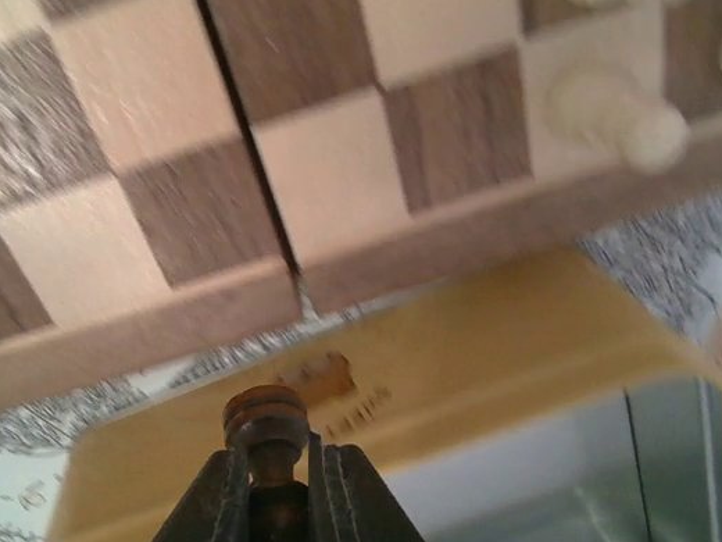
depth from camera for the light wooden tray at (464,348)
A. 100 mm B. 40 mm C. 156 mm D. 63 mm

C

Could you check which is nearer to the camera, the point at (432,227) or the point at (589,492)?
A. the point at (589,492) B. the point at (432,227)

B

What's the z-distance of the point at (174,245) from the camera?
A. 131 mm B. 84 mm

A

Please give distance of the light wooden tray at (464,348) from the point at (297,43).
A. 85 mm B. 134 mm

A

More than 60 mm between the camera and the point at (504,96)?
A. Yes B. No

A

